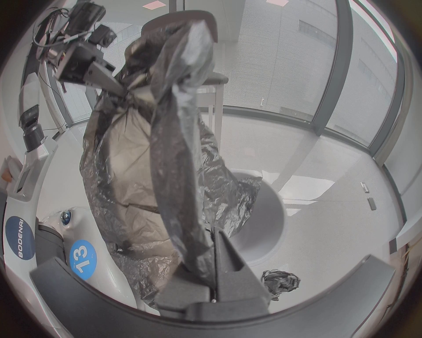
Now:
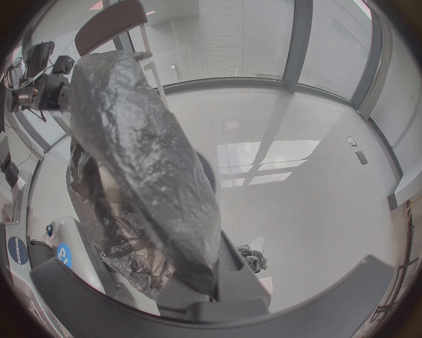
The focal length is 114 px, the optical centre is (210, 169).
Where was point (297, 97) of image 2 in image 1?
[322, 140]
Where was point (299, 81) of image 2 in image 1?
[327, 125]
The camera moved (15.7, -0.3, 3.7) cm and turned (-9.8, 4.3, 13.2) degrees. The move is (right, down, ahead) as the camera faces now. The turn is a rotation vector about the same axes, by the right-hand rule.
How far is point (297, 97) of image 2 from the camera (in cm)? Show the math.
In image 1: (322, 140)
Lens distortion: too large to triangulate
Depth by eye ≈ 82.1 cm
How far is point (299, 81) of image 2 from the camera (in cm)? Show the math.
In image 1: (327, 125)
Lens distortion: too large to triangulate
Depth by eye ≈ 84.9 cm
